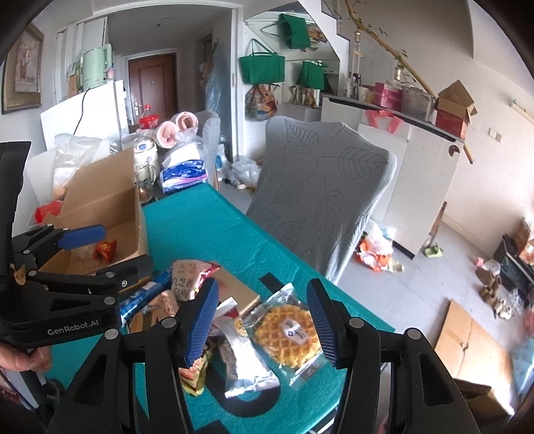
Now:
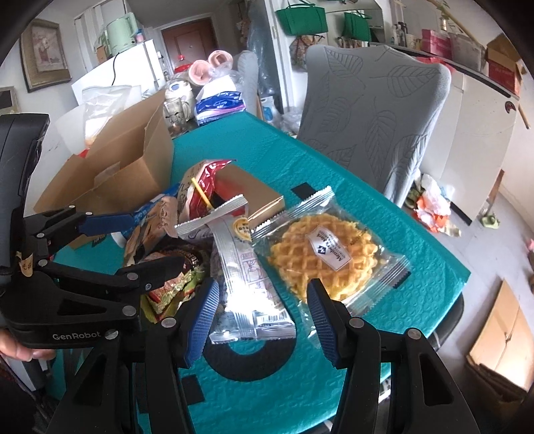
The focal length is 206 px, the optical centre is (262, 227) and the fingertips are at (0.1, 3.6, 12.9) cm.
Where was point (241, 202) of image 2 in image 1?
[232, 304]
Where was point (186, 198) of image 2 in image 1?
[182, 293]
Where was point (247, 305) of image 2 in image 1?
[250, 374]
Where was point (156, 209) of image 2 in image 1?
[158, 302]
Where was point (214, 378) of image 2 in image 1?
[233, 419]
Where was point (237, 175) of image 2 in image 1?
[222, 275]
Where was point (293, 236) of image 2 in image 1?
[270, 325]
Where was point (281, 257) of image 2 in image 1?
[264, 339]
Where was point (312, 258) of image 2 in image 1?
[285, 339]
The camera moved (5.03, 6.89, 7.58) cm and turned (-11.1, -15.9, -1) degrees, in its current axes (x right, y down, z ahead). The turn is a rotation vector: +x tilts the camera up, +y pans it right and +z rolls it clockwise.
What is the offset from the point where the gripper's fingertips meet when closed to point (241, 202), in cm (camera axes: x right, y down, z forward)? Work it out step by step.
Same point in image 1: (232, 304)
Lens distortion: too large to triangulate
Estimated depth ≈ 18.0 cm
Right of the camera = (x - centre x) × depth / focal length = (241 - 262) × 18.0 / 206 = -1.8 cm
Down from the camera = (y - centre y) × depth / focal length = (202 - 227) × 18.0 / 206 = -2.2 cm
Offset = (right, down, depth) - fingertips = (-1.8, -2.2, 18.0) - (0.1, 3.6, 12.9) = (-1.9, -5.8, 5.1) cm
If I closed now, would that point be between the fingertips? no
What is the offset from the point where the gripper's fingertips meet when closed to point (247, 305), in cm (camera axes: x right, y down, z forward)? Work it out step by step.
Same point in image 1: (250, 374)
Lens distortion: large, but it has little effect on this depth
With the camera's turn undone = (250, 374) rotated by (11.1, 15.9, 1) degrees = (304, 323)
Disparity in x = 304 - 247 = 57 px
Pixels from centre = 304 - 262 = 42 px
Depth = (focal length × move right - pixels from centre × move ahead) / disparity = (206 × 5.03 - 42 × 7.58) / 57 = (1036.18 - 318.36) / 57 = 717.82 / 57 = 12.6 cm
Right of the camera ≈ -1.0 cm
Down from the camera ≈ 5.1 cm
Offset = (right, down, depth) - fingertips = (-1.0, 5.1, 12.6) - (0.1, 3.6, 12.9) = (-1.1, 1.5, -0.3) cm
If I closed now, would that point be between the fingertips? maybe
